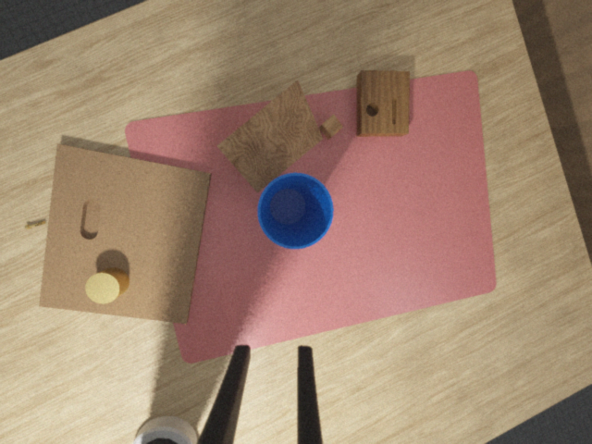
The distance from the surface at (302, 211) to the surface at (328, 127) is 0.121 m.
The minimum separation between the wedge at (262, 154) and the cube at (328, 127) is 0.004 m.
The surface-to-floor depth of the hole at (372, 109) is 0.018 m.
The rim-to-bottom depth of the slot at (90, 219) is 0.008 m.
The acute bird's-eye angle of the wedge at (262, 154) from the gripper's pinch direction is 40 degrees.
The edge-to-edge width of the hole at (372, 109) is 0.018 m.
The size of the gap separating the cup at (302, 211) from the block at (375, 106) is 0.111 m.
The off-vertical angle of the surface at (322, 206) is 7 degrees.
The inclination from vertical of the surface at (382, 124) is 90 degrees.
